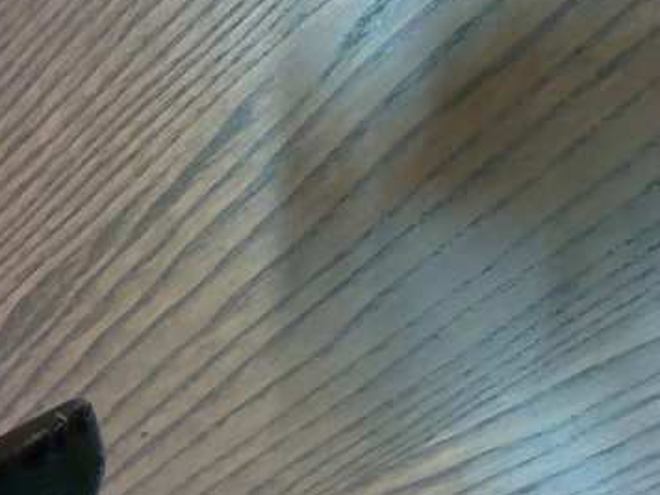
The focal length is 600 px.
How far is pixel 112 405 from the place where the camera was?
223 millimetres

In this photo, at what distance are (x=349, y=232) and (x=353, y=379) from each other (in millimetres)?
50

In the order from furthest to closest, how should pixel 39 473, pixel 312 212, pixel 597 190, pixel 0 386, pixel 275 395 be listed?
pixel 0 386 > pixel 275 395 > pixel 312 212 > pixel 597 190 > pixel 39 473

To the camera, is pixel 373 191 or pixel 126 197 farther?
pixel 126 197

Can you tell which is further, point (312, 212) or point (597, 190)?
point (312, 212)

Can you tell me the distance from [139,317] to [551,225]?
5.30 inches

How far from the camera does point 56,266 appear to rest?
0.679ft

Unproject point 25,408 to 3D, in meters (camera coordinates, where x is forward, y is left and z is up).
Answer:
(0.234, 0.111, -0.059)

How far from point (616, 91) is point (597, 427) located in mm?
102

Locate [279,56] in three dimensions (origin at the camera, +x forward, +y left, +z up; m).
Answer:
(0.163, 0.014, 0.052)

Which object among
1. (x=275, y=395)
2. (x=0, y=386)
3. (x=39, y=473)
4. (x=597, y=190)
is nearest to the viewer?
(x=39, y=473)

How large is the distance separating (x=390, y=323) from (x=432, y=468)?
0.05m

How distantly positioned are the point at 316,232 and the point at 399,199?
0.090 feet

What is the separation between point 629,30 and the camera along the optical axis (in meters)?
0.14

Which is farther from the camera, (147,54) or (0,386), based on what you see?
(0,386)

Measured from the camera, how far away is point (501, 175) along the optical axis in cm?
16.0

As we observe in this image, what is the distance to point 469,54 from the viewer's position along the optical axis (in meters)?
0.15

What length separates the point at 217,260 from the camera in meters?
0.19

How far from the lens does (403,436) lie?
19.8 centimetres

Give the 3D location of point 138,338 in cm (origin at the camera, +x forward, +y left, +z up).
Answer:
(20.9, 6.3, -3.0)

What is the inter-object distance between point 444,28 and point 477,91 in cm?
1.8

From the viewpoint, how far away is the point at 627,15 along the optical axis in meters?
0.14

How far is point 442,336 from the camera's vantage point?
182 mm
